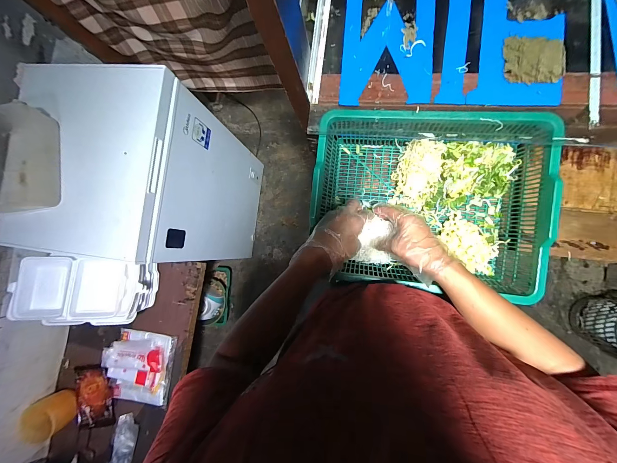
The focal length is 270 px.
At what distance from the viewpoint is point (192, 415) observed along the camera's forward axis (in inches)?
10.79

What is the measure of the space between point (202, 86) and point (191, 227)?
59.8 centimetres

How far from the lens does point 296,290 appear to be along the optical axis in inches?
16.45

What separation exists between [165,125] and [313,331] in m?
0.72

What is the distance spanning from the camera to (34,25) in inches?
33.28

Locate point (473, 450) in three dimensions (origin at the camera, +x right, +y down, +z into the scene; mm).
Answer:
(104, 138, 167)

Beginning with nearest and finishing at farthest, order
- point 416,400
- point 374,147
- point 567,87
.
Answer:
1. point 416,400
2. point 567,87
3. point 374,147

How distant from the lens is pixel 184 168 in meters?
0.84

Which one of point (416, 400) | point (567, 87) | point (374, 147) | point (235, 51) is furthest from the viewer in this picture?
point (235, 51)

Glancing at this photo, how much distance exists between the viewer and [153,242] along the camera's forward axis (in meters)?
0.76

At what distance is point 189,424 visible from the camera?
26.4cm

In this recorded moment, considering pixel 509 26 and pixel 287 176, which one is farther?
pixel 287 176

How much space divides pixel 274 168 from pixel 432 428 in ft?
4.79

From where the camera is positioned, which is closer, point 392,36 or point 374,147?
point 392,36

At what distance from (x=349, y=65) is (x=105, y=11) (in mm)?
807

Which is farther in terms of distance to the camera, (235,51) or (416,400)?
(235,51)

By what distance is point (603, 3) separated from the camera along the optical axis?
397 millimetres

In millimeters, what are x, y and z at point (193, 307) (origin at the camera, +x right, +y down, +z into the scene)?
(-436, 289, 1008)

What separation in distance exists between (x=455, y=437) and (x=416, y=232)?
0.29m

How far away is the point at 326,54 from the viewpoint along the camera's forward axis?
18.22 inches

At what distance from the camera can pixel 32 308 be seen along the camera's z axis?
31.05 inches

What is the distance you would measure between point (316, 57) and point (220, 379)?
20.12 inches

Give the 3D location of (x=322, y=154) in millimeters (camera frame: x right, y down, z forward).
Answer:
(26, -140, 485)
